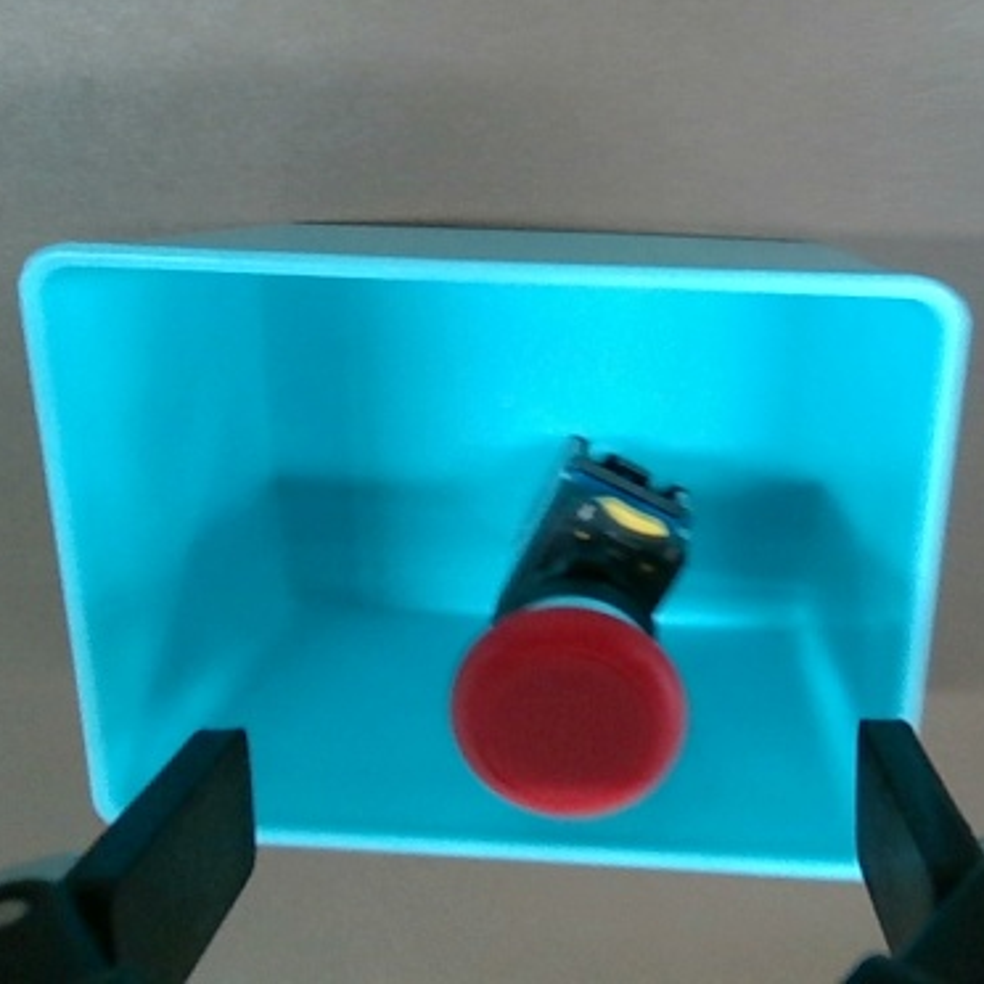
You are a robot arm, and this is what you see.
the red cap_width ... 4 centimetres
